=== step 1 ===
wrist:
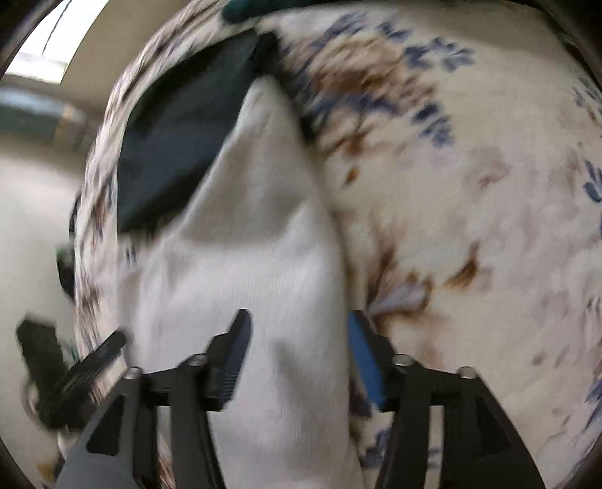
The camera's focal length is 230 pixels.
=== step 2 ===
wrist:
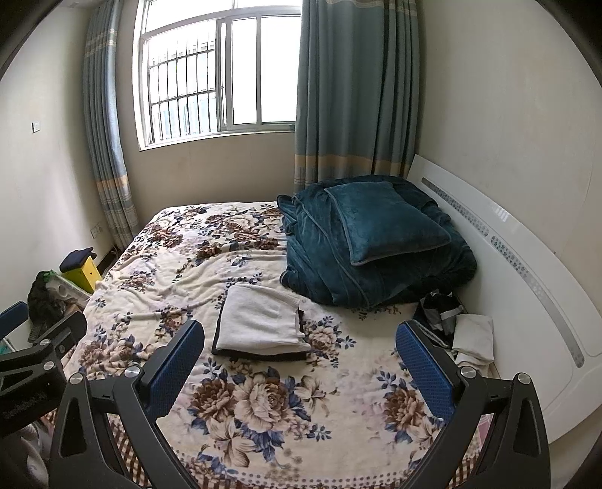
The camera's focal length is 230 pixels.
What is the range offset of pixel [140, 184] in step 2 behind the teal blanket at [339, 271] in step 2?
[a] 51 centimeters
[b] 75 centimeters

b

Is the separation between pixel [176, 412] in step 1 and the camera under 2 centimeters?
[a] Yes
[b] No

b

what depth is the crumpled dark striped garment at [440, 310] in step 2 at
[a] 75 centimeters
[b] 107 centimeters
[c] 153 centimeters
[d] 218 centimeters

a

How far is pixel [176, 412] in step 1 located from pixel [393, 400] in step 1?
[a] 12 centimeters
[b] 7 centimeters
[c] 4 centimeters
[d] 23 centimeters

b

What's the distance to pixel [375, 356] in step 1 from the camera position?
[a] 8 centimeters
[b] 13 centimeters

a

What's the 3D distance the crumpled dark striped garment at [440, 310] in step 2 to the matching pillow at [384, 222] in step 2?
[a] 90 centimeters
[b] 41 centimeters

b

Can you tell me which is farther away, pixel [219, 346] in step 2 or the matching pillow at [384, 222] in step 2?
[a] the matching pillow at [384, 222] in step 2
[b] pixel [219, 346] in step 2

a

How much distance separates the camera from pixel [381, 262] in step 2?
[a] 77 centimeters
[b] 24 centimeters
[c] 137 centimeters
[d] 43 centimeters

a

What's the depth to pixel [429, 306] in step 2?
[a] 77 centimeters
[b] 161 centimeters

a

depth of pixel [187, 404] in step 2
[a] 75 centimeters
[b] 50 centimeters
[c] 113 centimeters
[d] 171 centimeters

b

